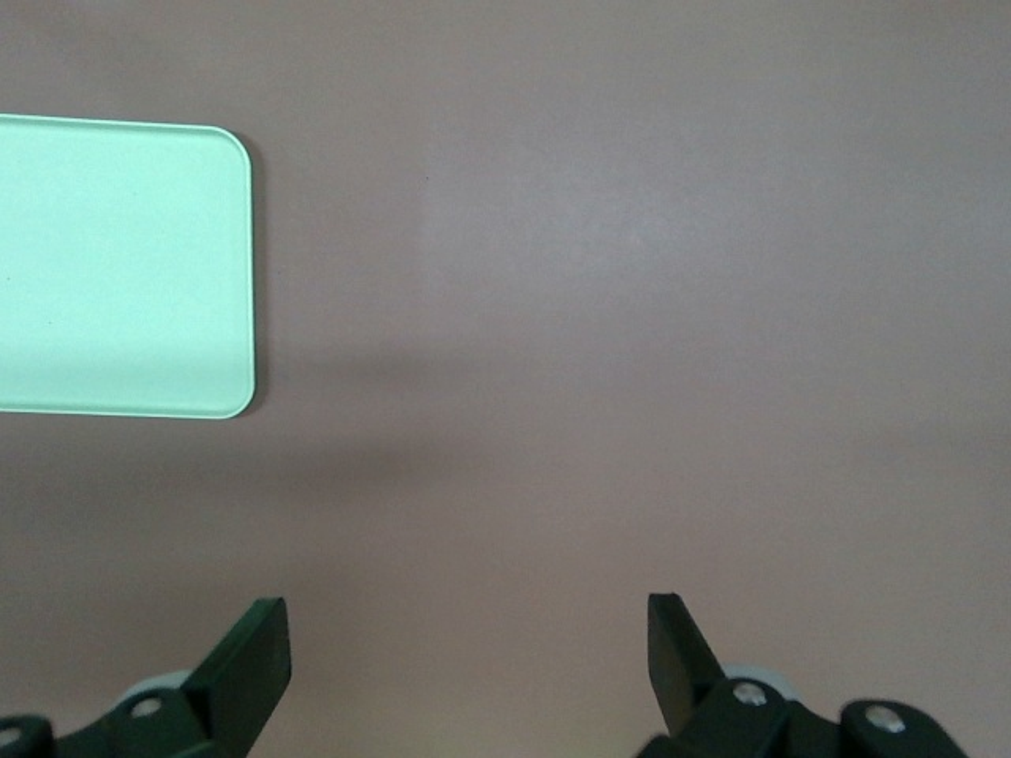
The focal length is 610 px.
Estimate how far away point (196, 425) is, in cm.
58.5
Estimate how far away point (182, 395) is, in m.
0.578
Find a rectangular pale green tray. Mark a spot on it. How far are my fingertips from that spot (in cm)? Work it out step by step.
Where the fingertips would meet: at (469, 604), depth ≈ 16.4 cm
Rectangular pale green tray: at (128, 217), depth ≈ 55.3 cm
Ahead = object depth - fingertip depth = 55.3 - 16.4 = 38.9 cm
Right of the fingertips ≈ -33.6 cm
Down from the fingertips ≈ -21.0 cm
Distance = sqrt(ahead^2 + right^2 + down^2) = sqrt(38.9^2 + (-33.6)^2 + (-21.0)^2) = 55.5 cm
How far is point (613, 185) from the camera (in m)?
0.563
